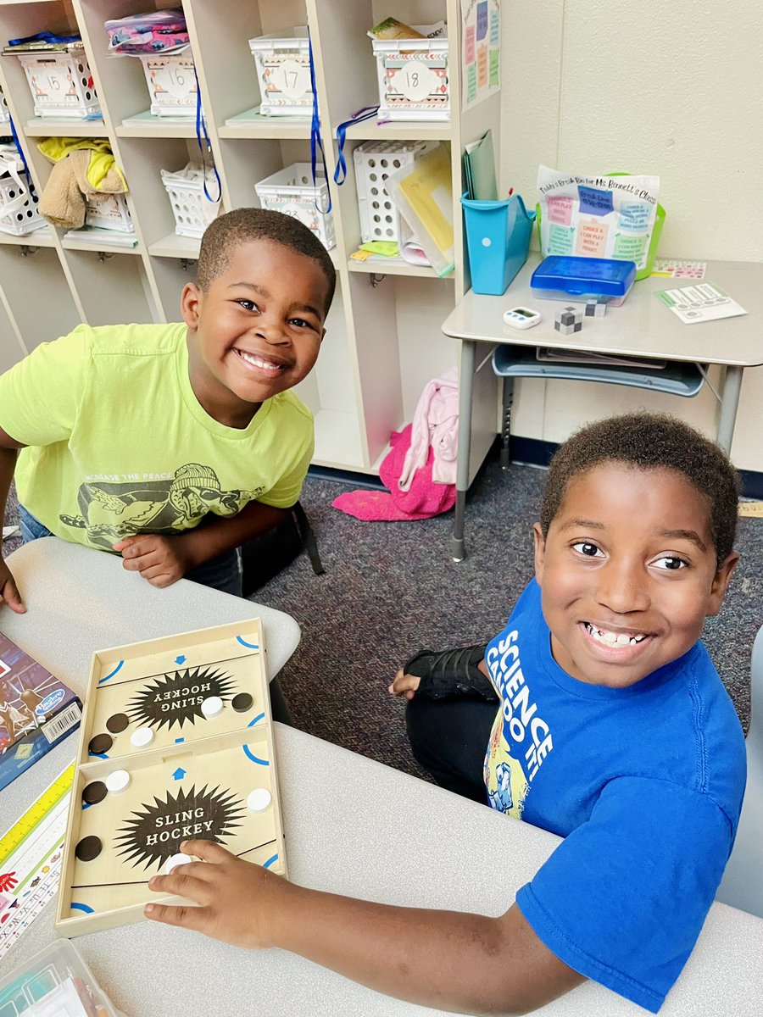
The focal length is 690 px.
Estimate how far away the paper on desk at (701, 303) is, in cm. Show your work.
Opposite edges: (656, 292), (746, 312)
True span ≈ 22.8 cm
Span in the image = √((746 − 656)² + (312 − 292)²) = 92 px
Distance = focal length × true span ÷ span in the image = 690 × 22.8 ÷ 92 = 171.0 cm
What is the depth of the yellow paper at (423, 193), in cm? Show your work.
Opposite edges: (439, 145), (443, 256)
True span ≈ 30.9 cm
Span in the image = √((443 − 439)² + (256 − 145)²) = 111 px
Distance = focal length × true span ÷ span in the image = 690 × 30.9 ÷ 111 = 192.1 cm
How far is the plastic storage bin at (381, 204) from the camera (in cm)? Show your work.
Opposite edges: (394, 140), (394, 243)
True span ≈ 29.2 cm
Span in the image = 243 − 140 = 103 px
Distance = focal length × true span ÷ span in the image = 690 × 29.2 ÷ 103 = 195.6 cm
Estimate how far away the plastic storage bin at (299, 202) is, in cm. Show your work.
Opposite edges: (254, 186), (335, 238)
True span ≈ 28.1 cm
Span in the image = √((335 − 254)² + (238 − 186)²) = 96 px
Distance = focal length × true span ÷ span in the image = 690 × 28.1 ÷ 96 = 202.0 cm
